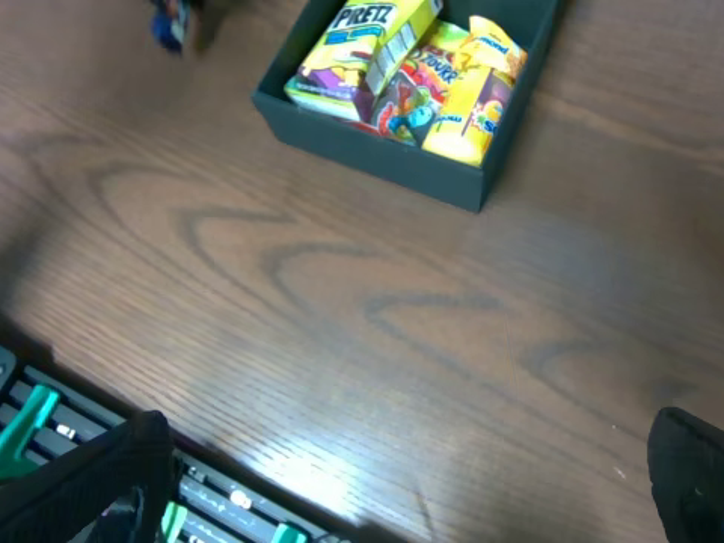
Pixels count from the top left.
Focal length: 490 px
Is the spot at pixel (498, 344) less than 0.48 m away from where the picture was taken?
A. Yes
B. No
A

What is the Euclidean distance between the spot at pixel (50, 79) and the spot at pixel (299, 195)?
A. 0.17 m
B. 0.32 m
B

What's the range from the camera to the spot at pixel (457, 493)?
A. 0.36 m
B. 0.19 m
A

